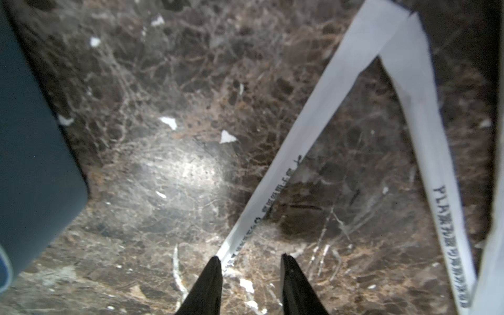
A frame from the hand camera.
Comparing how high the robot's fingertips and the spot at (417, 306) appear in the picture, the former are higher.
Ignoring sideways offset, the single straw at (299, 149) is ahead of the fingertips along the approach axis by 1.6 cm.
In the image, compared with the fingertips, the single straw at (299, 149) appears higher.
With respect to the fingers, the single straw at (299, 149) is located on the right.
